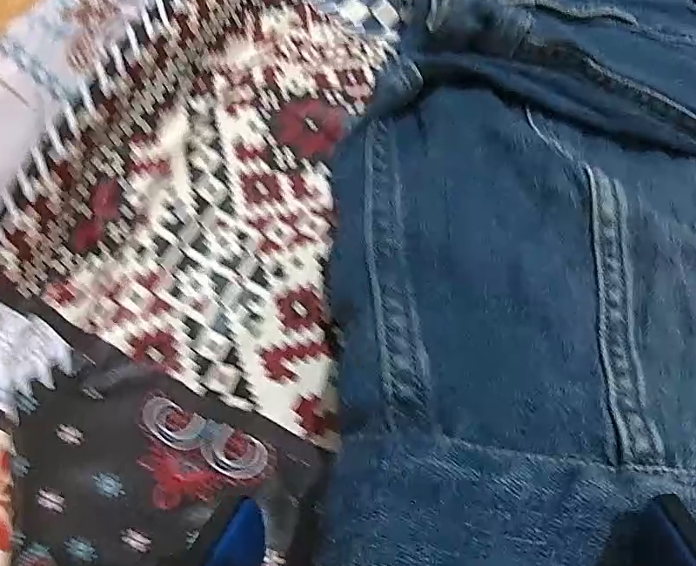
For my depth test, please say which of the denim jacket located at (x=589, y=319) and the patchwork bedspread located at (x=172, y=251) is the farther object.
Probably the patchwork bedspread.
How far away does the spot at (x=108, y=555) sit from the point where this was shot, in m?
Maybe 0.135m.
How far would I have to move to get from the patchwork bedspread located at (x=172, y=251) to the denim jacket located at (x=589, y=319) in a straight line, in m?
It's about 0.152m.
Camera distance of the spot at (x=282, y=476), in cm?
Its depth is about 15.7cm.
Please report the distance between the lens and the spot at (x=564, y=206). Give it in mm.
Roughly 188mm.
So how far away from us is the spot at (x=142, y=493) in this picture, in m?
Depth: 0.149m.
